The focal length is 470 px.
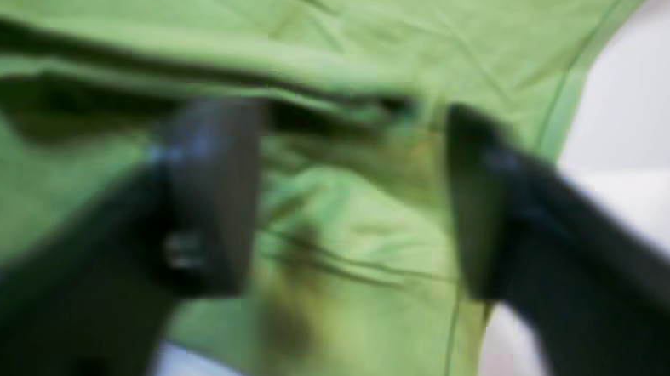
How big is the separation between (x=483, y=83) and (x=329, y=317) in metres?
0.109

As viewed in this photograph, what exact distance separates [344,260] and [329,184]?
2.6 cm

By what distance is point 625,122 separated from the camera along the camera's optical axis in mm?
203

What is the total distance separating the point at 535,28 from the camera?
0.190 m

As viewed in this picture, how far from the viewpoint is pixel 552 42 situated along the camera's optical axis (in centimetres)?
19.2

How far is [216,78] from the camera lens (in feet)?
0.472

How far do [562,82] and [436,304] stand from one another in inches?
4.29

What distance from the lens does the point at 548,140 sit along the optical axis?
0.192m

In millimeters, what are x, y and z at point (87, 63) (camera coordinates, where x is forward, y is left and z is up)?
(137, 72, 36)

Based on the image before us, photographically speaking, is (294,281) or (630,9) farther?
(630,9)

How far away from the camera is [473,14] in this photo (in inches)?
7.24

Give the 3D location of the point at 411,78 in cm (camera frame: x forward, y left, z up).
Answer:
(16.8, -2.8, 4.0)

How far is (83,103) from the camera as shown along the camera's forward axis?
139 mm

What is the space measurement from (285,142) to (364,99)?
0.097ft

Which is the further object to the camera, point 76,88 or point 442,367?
point 442,367

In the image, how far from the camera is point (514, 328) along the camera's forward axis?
0.195 m

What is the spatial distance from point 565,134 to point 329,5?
11.3 centimetres

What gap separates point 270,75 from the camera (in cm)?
14.5

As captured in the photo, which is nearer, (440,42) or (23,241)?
(23,241)

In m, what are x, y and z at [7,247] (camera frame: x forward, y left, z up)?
(0.136, 0.093, -0.017)

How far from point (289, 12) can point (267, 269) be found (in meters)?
0.085
